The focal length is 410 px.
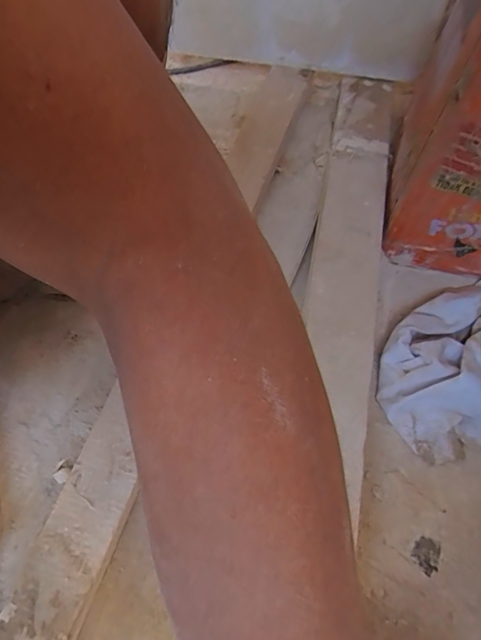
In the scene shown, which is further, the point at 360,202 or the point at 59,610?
the point at 360,202

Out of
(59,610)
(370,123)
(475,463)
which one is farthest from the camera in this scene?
(370,123)

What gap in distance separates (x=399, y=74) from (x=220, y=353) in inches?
23.26

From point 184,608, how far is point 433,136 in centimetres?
38.2

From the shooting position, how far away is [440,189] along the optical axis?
14.77 inches

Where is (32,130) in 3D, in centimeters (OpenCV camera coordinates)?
(-4.7, -4.3, 8.8)

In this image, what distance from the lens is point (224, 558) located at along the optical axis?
4.28 inches

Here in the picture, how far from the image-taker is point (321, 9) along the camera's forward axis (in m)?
0.493

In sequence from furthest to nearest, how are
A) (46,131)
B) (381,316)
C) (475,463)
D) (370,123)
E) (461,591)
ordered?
(370,123) > (381,316) > (475,463) > (461,591) > (46,131)

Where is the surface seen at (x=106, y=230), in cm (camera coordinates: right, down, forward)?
(-3.4, -2.2, 9.9)

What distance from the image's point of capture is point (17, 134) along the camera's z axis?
0.287 feet

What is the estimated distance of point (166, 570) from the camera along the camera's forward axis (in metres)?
0.120

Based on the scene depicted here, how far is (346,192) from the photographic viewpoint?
47.1cm

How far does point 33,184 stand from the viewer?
0.092 m

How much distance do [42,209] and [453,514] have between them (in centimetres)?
41.1

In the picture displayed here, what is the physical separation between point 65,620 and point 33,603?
28 mm

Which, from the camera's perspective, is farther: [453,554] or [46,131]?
[453,554]

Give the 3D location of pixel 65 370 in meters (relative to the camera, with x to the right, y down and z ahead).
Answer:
(-0.189, 0.054, 0.426)

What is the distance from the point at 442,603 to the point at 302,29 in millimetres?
632

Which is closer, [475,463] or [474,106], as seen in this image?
[474,106]

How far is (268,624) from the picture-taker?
109 millimetres

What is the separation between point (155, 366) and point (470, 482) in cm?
38.3

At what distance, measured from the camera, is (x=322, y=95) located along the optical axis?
611 millimetres
